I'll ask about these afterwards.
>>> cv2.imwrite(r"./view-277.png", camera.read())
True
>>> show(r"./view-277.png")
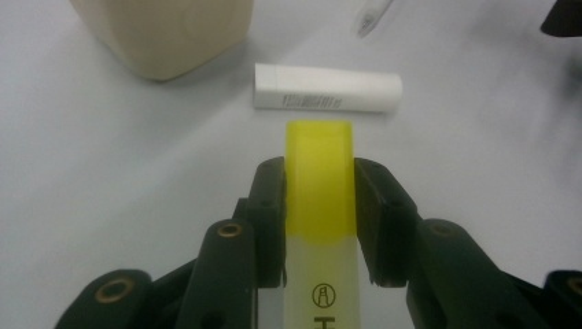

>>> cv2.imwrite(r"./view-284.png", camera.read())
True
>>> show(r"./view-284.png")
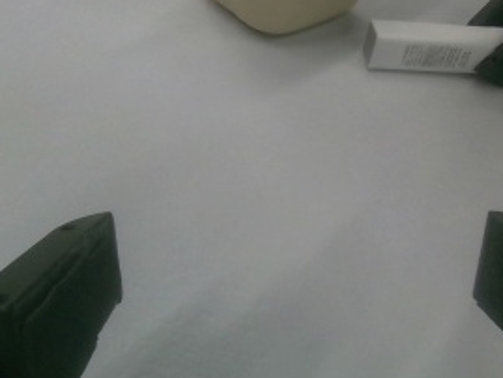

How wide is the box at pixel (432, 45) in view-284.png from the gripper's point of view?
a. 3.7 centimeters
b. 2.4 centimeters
b.
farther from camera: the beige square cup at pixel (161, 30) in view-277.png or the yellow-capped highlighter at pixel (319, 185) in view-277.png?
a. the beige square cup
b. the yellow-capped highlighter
a.
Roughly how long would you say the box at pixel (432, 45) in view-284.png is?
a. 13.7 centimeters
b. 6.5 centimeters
b.
